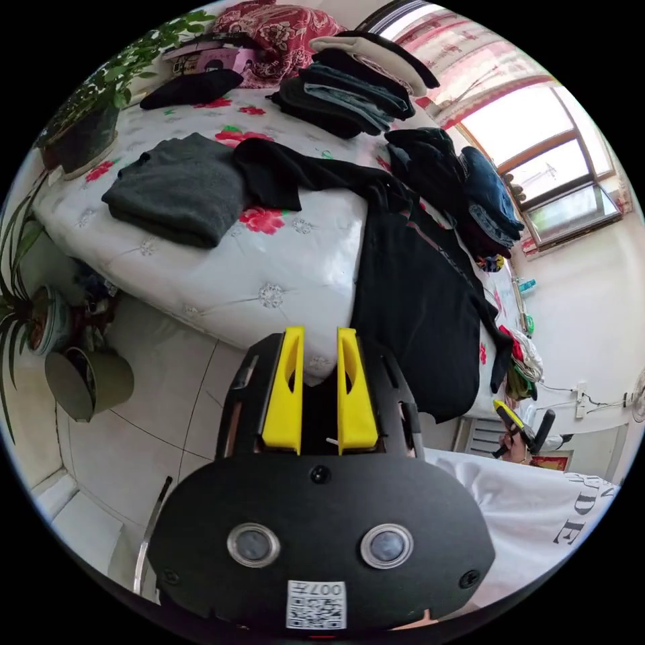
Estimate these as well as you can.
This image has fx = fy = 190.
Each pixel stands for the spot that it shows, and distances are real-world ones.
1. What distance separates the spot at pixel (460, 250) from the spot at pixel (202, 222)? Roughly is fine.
approx. 32 inches
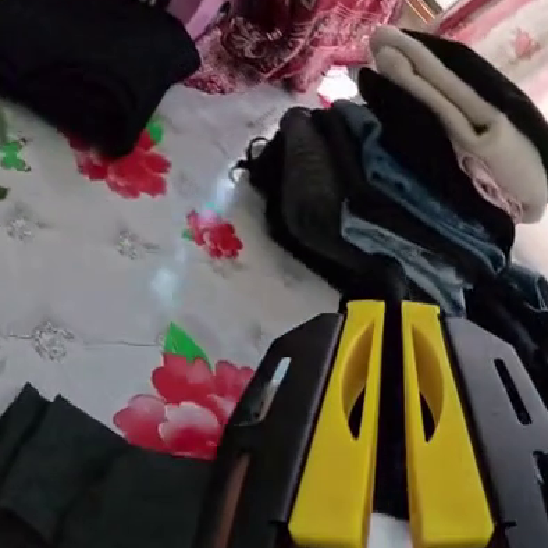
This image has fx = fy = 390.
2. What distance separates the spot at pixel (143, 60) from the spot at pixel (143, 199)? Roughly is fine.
approx. 7 inches
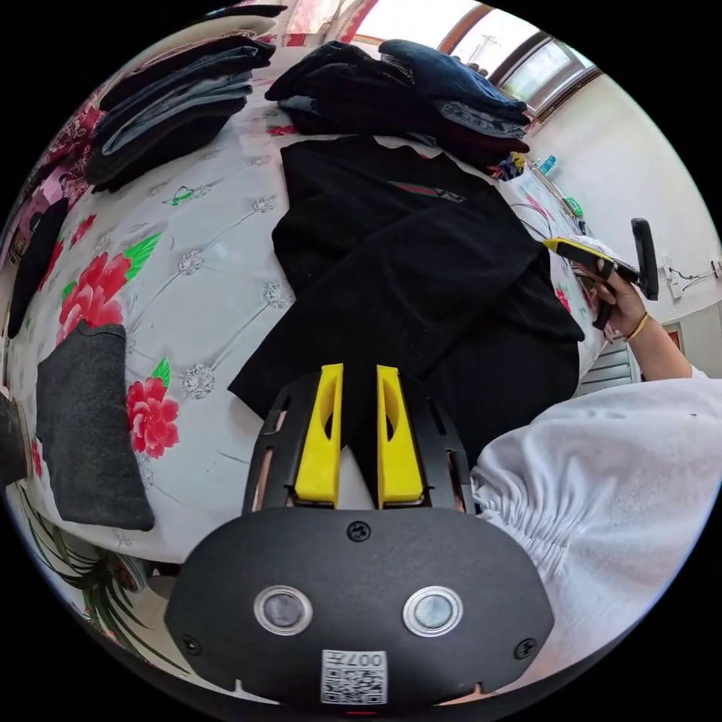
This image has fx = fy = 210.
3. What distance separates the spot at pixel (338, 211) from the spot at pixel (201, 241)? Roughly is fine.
approx. 7 inches
